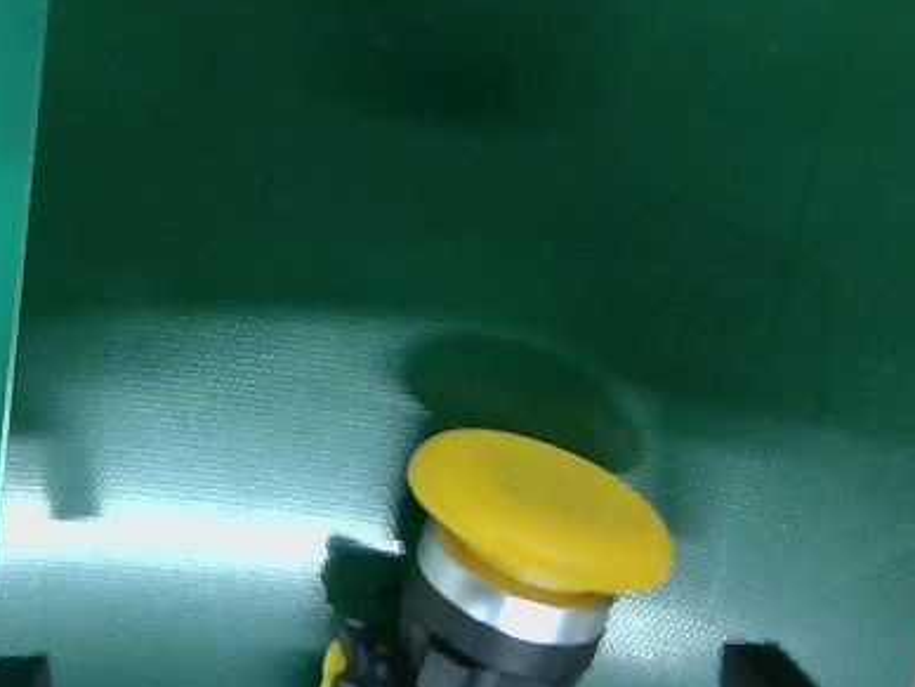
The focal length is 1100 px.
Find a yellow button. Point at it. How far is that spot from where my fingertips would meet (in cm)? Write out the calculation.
Where the fingertips would meet: at (377, 674), depth ≈ 16.0 cm
Yellow button: at (541, 515), depth ≈ 15.3 cm
Forward = object depth − fingertip depth = 15.3 − 16.0 = -0.7 cm
Right of the fingertips ≈ 2.2 cm
Down from the fingertips ≈ -2.5 cm
Distance = √(forward² + right² + down²) = √((-0.7)² + 2.2² + (-2.5)²) = 3.4 cm
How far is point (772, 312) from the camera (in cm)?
16.2
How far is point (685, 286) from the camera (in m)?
0.163
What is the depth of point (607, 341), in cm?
16.6
